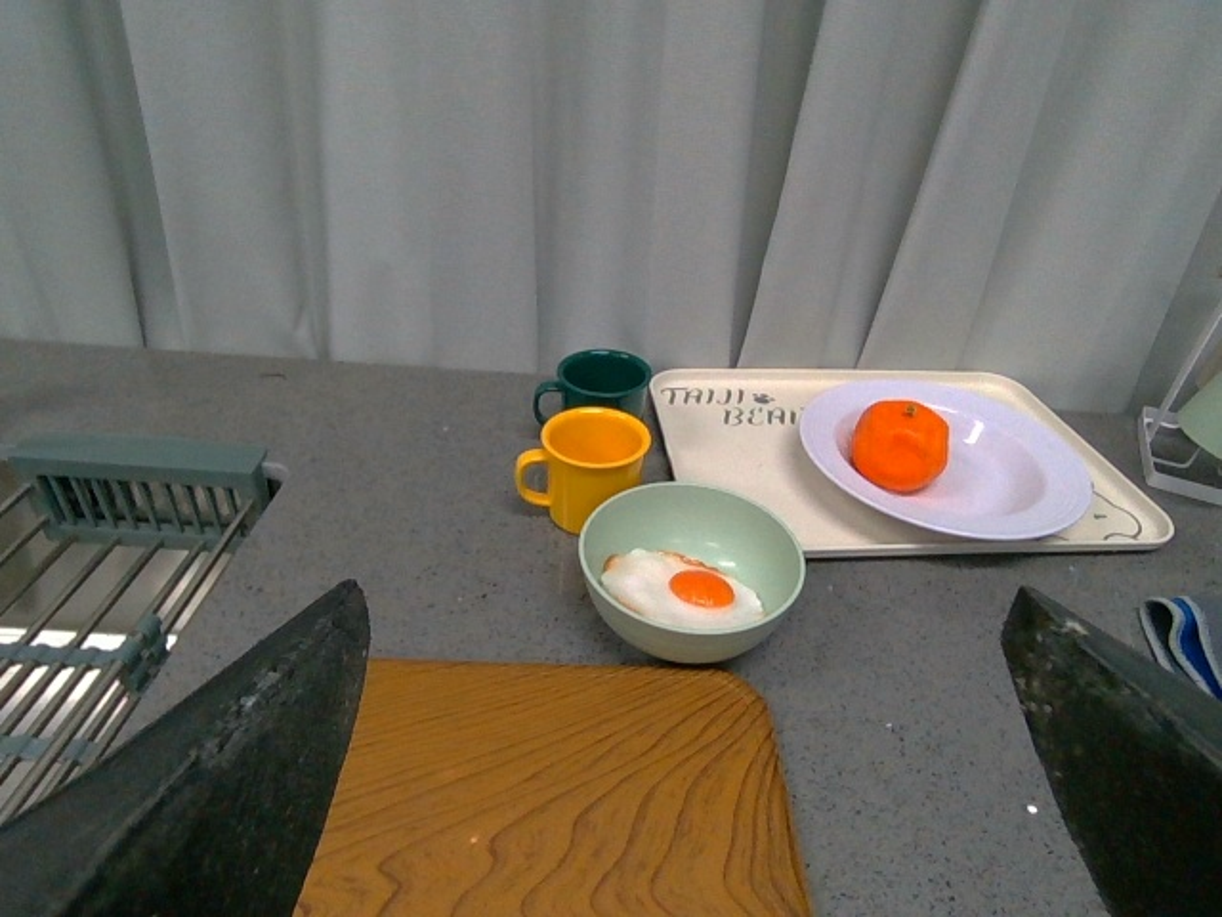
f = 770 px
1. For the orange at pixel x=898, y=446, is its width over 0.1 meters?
No
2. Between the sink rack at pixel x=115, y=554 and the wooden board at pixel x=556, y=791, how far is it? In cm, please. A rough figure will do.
45 centimeters
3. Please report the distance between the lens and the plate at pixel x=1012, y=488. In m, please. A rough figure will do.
0.63 meters
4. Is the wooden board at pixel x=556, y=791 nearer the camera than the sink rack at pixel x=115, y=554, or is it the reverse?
The wooden board
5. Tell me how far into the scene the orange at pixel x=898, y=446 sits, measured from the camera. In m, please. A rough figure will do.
0.58 meters
